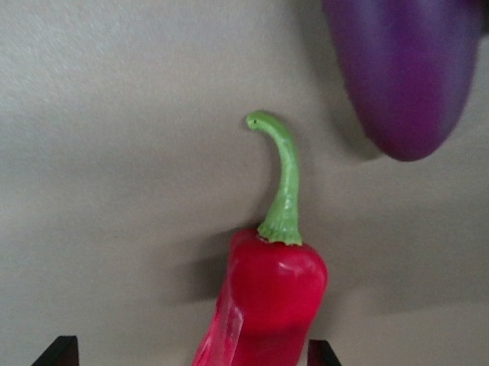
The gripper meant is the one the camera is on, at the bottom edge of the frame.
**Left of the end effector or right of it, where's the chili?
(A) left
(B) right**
B

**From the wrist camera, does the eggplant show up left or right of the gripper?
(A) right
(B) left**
A

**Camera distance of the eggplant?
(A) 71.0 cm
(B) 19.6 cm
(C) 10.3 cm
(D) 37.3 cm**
C

